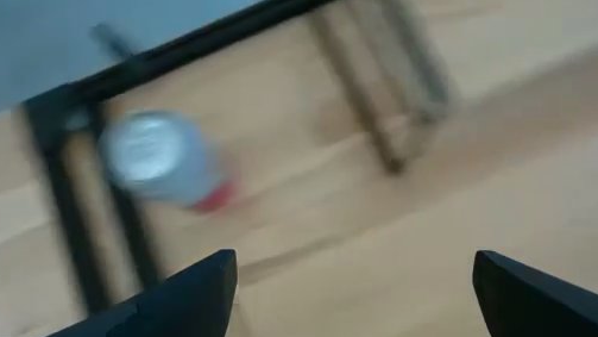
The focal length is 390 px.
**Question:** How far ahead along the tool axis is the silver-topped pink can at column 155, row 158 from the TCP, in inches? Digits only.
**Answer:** 6.2

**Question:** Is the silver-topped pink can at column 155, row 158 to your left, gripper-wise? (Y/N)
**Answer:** Y.

